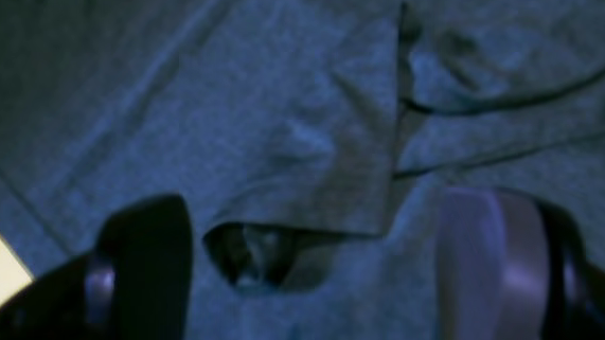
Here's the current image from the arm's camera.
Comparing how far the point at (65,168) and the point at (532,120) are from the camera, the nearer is the point at (532,120).
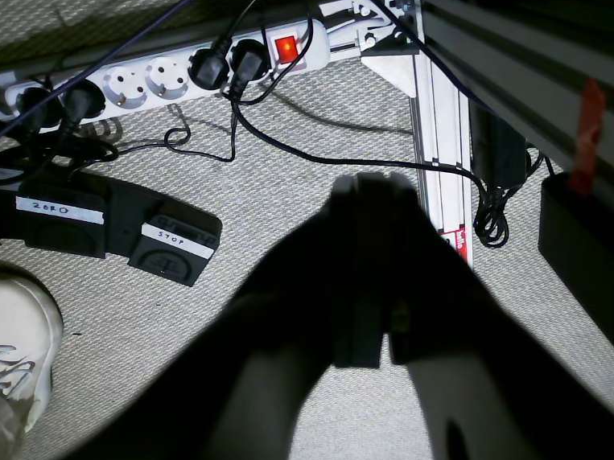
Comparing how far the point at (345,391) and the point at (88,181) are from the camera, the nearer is the point at (88,181).
